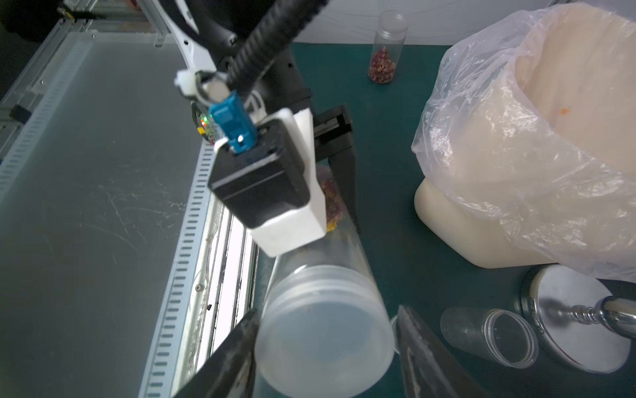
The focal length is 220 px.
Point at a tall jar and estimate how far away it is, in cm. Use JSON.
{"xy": [392, 24], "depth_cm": 46.2}
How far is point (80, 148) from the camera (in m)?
0.463
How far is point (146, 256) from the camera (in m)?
0.383
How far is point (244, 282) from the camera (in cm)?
37.1
